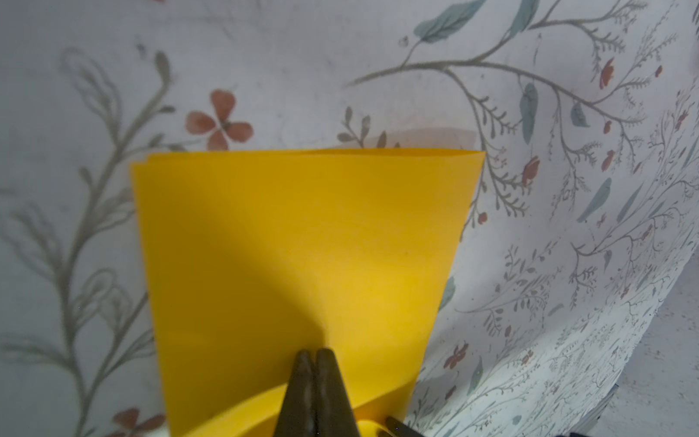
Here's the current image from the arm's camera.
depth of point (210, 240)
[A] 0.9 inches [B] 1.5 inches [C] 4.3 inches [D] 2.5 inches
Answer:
[D] 2.5 inches
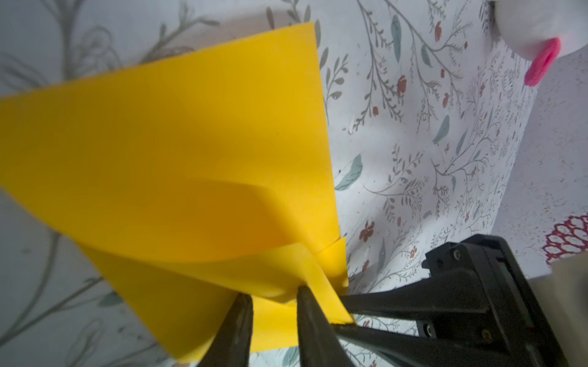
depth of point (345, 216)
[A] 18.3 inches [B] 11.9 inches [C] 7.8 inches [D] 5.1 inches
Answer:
[D] 5.1 inches
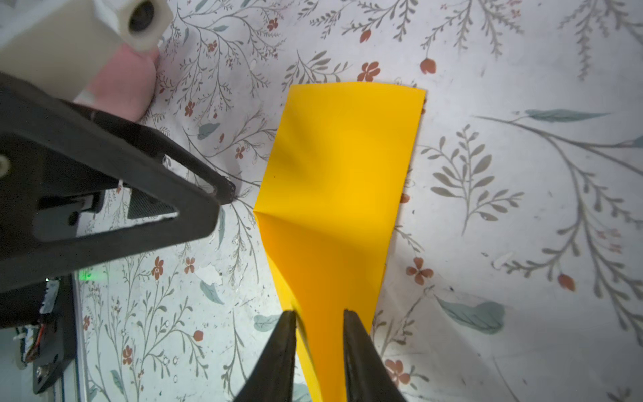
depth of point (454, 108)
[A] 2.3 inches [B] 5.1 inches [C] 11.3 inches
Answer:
[B] 5.1 inches
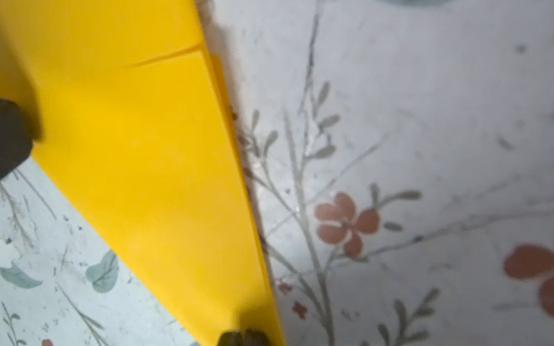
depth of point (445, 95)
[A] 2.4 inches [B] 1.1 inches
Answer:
[A] 2.4 inches
